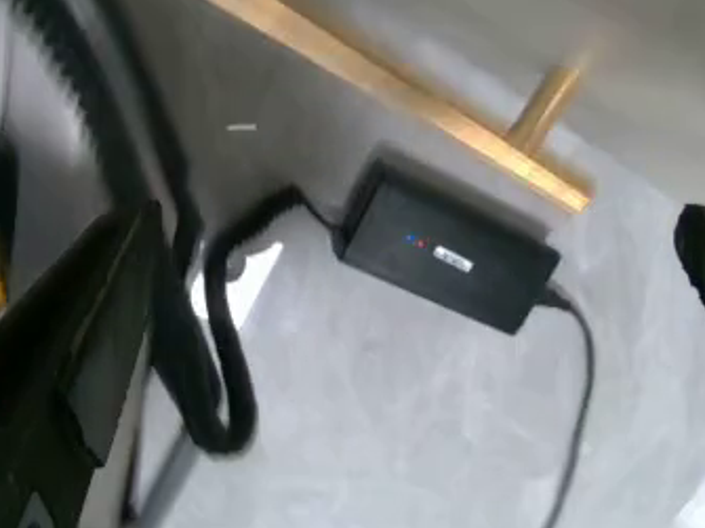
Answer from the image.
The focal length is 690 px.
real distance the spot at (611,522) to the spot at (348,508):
338 mm
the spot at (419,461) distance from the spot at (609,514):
268 mm
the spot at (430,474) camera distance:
791 mm
